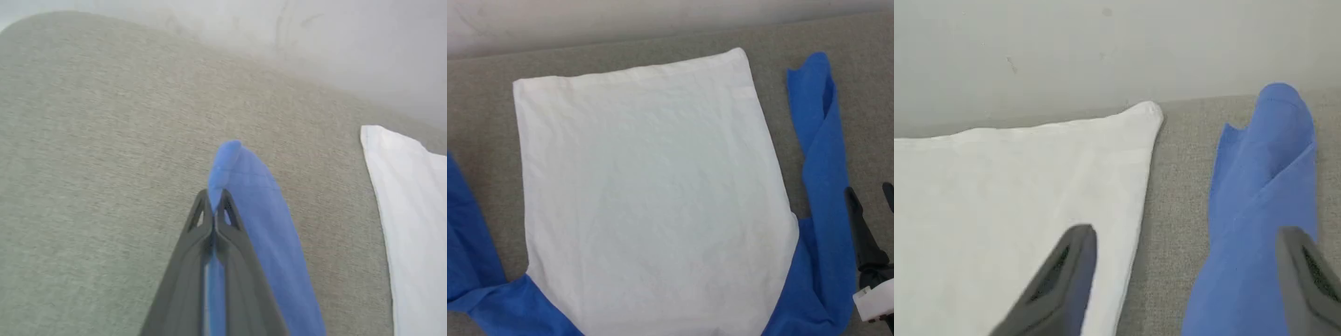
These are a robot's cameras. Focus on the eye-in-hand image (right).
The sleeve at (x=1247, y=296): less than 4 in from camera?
No.
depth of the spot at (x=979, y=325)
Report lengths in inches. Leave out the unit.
10.0
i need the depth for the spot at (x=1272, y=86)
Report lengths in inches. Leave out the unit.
12.8
